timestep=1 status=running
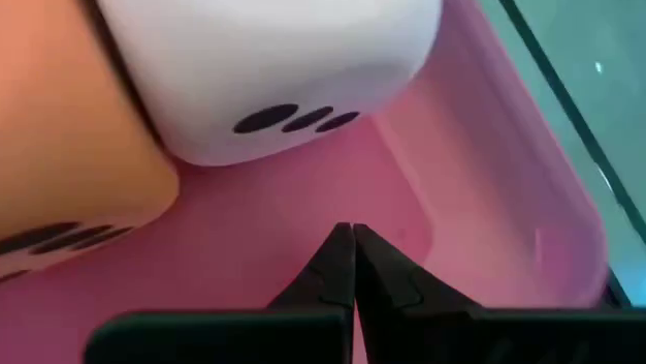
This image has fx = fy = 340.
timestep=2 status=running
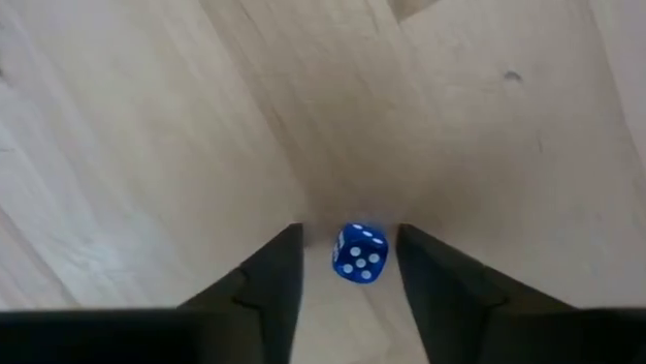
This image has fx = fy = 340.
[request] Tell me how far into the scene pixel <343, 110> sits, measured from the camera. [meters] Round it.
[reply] 0.10 metres
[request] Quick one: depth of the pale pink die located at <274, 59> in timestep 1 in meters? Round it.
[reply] 0.07 metres
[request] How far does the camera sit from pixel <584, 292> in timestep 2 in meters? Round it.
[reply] 0.11 metres
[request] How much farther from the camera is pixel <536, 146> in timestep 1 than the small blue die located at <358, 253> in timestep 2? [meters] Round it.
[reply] 0.08 metres
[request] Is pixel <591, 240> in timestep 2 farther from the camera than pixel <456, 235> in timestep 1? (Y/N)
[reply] N
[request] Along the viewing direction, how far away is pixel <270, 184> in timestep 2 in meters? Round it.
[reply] 0.11 metres
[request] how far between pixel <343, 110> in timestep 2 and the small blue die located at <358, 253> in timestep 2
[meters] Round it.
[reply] 0.04 metres
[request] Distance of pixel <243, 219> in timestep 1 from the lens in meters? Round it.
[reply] 0.13 metres
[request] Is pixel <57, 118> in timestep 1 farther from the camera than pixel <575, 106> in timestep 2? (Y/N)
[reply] N
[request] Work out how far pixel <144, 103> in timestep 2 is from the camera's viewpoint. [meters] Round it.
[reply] 0.10 metres
